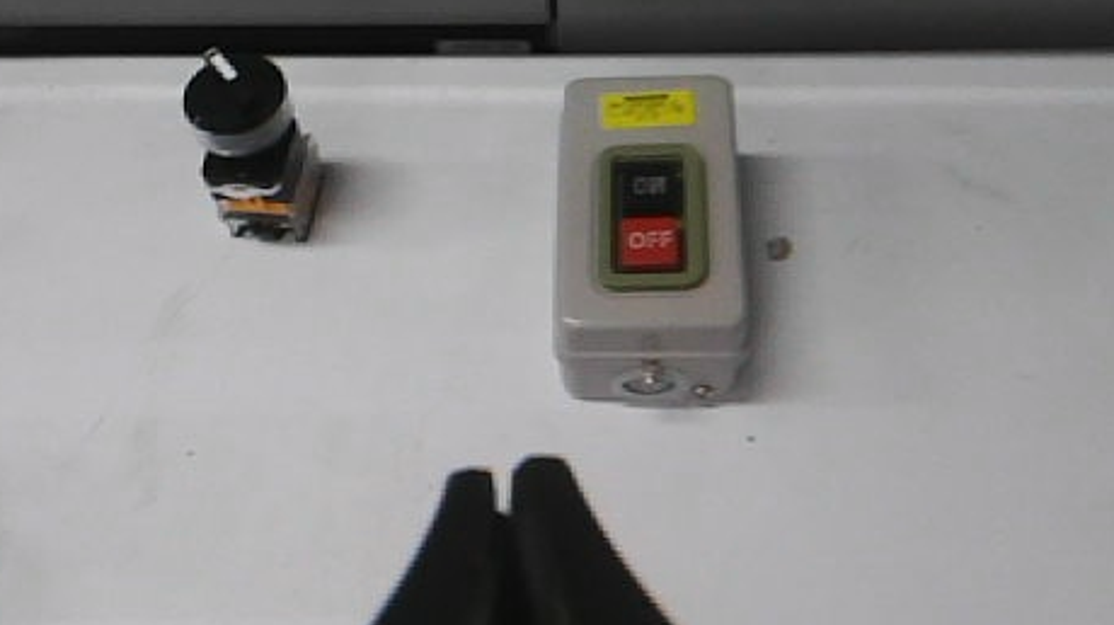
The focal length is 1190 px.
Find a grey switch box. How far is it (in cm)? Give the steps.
Pixel: (647, 224)
Edge pixels: (652, 78), (652, 403)
Apparent size = 403 - 78 = 325 px
Actual size: about 10.7 cm
Distance = focal length * actual size / apparent size = 1190 * 10.7 / 325 = 39.2 cm
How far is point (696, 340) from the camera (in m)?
0.351
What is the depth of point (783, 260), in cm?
41.4
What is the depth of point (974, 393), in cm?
38.0
